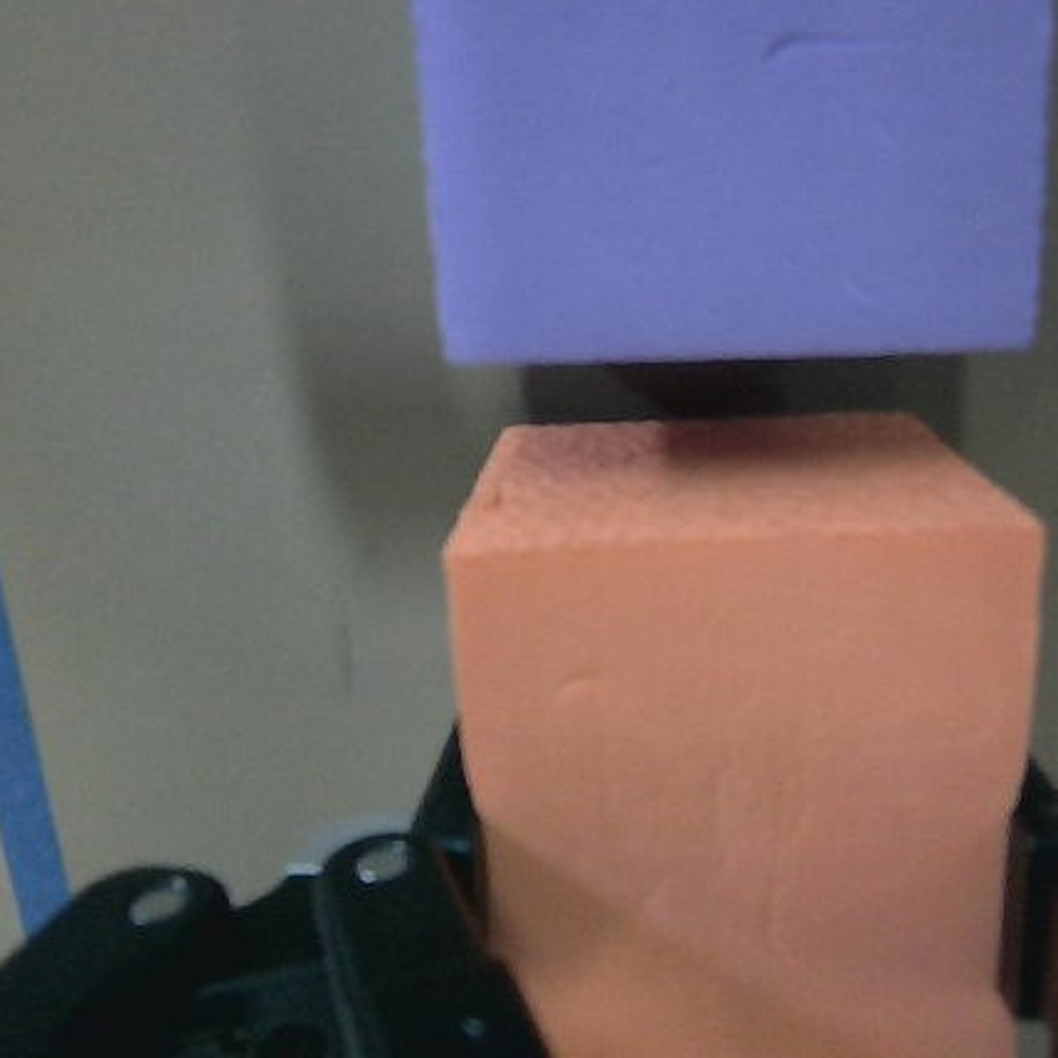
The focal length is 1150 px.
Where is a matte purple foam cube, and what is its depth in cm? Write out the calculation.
Position in the image: (733, 109)
Edges: (422, 118), (1044, 118)
Span in pixels = 1044 - 422 = 622 px
Real span ≈ 5.8 cm
Distance from the camera = focal length · real span / span in pixels = 1150 · 5.8 / 622 = 10.7 cm
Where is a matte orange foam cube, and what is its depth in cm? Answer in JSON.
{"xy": [733, 689], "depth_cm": 11.2}
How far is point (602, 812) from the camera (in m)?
0.115
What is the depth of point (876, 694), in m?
0.112
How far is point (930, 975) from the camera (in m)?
0.112
